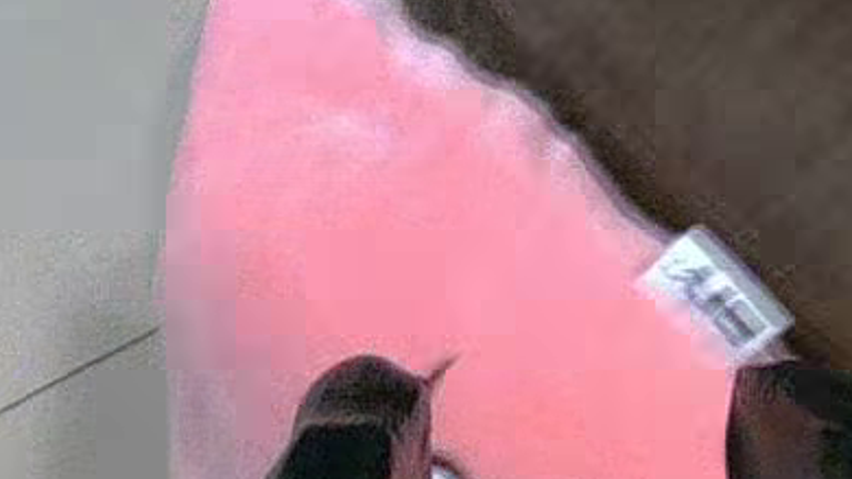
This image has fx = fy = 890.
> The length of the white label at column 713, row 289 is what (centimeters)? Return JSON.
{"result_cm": 3.1}
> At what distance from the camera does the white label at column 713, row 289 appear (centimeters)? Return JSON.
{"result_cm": 20.0}
